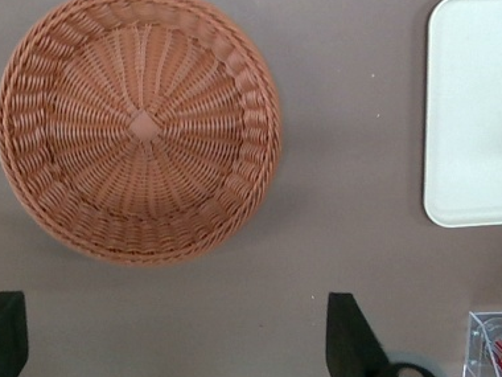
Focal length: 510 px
Question: Which horizontal and vertical shift centers the end effector on the basket at (138, 110)? Measure in cm.
Answer: Shift it 7.5 cm left and 1.3 cm up.

Question: How far does the arm still need to advance before the fingertips are even with the basket at (138, 110)? Measure in cm.
Answer: About 41.2 cm, forward only.

